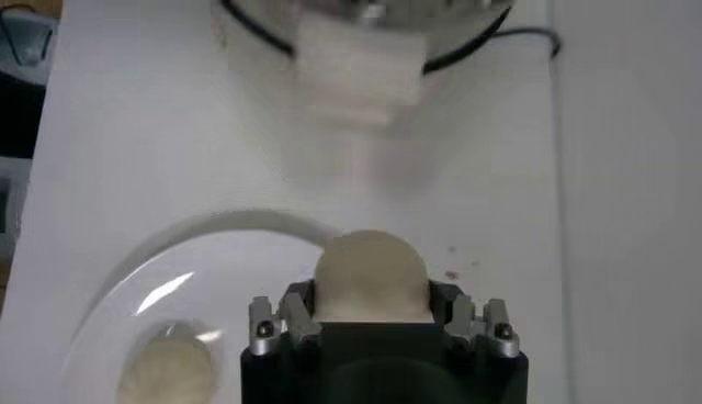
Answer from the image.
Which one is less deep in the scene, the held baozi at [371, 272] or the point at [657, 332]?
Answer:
held baozi at [371, 272]
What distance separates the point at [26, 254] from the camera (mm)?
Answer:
346
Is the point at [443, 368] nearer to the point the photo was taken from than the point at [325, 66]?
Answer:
Yes.
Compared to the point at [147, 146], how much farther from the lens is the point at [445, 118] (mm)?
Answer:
71
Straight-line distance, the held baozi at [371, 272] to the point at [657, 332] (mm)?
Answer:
309
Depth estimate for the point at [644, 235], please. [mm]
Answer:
351
